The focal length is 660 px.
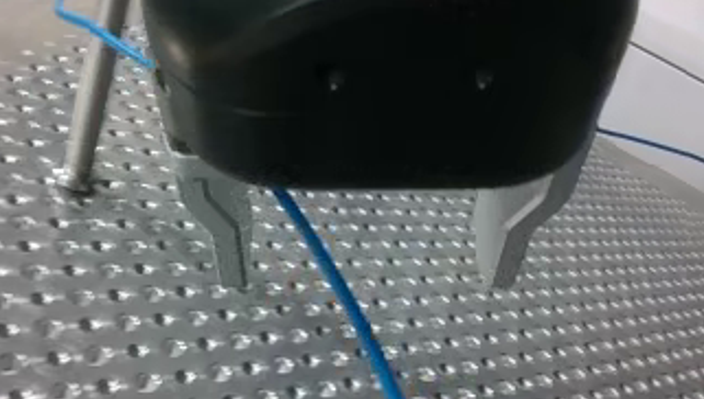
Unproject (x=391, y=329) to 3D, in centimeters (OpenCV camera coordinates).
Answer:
(1.9, 6.3, 31.8)

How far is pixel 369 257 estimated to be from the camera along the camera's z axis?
356 millimetres

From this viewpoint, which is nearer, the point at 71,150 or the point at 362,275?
the point at 71,150

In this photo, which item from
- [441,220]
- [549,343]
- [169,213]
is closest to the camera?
[169,213]

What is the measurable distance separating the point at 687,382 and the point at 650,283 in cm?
9.9

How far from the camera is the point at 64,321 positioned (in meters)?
0.237

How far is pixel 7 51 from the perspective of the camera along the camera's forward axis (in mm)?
361

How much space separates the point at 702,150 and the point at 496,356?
37.49 inches

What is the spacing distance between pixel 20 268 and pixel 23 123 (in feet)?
0.332

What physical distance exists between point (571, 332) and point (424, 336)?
11.0 centimetres

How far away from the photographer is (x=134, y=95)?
381 mm

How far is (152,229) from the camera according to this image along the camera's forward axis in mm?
299

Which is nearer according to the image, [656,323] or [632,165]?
[656,323]

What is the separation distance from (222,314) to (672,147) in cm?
103.9

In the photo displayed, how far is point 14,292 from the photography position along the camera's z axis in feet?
0.777

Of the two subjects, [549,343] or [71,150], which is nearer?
[71,150]

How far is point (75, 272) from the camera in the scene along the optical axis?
25.8cm

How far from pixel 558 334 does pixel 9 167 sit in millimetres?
294

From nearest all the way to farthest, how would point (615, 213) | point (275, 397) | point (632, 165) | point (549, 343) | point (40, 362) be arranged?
point (40, 362) → point (275, 397) → point (549, 343) → point (615, 213) → point (632, 165)

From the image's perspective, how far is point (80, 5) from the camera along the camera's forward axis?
0.442m

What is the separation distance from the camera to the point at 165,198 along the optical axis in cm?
31.9

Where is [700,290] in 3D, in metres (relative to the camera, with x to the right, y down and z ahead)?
(0.260, 0.069, 0.511)

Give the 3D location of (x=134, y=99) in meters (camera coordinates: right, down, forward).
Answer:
(-0.124, -0.057, 0.379)
